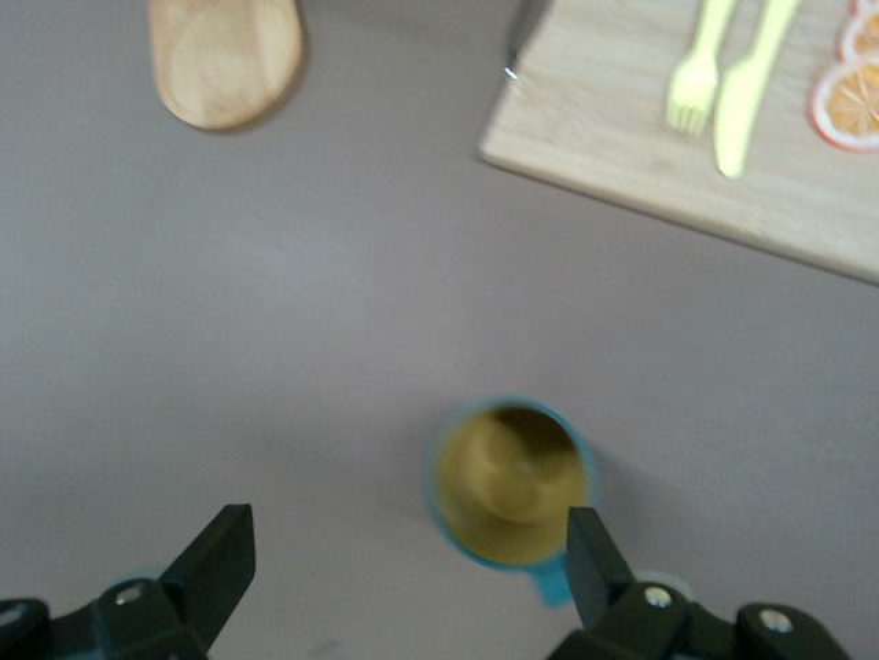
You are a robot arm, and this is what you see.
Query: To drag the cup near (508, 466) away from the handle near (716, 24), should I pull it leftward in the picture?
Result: yes
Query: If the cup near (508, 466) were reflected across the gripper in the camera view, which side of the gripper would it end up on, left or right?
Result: left
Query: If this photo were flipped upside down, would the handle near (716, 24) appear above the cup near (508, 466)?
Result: no
